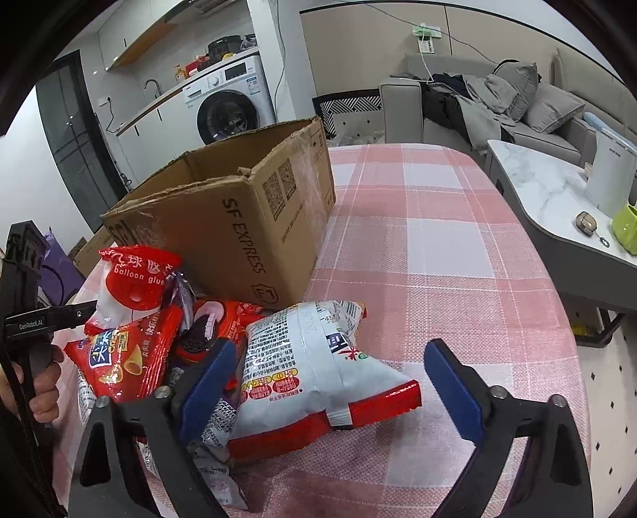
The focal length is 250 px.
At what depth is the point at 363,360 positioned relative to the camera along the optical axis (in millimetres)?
111

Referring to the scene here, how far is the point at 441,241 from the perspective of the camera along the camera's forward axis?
230mm

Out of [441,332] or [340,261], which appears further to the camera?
[340,261]

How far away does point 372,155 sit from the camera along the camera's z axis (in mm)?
418

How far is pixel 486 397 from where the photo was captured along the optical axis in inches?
2.39

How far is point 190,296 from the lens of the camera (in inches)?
7.10

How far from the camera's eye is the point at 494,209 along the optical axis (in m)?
0.255

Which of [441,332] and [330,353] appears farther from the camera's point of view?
[441,332]

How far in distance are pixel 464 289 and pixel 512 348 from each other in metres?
0.066

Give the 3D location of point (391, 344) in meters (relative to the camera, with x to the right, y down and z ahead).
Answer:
(0.045, 0.049, 0.167)

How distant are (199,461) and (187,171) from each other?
1.167ft

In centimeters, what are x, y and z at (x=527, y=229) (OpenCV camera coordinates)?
(44.4, -10.5, 40.7)

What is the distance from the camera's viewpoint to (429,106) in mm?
1006

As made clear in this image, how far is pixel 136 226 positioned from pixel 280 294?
0.457 ft

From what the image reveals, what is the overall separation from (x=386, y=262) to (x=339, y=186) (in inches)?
6.80

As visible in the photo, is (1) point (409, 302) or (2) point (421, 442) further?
(1) point (409, 302)

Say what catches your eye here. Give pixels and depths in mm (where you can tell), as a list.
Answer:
- white-and-red chip bag [318, 370]: 107 mm
- marble side table [549, 199]
- balloon glue bag [131, 279]: 134 mm
- grey sofa [545, 141]
- washing machine [226, 104]: 1444 mm
- red crisp bag [123, 358]

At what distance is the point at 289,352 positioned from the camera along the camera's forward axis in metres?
0.114
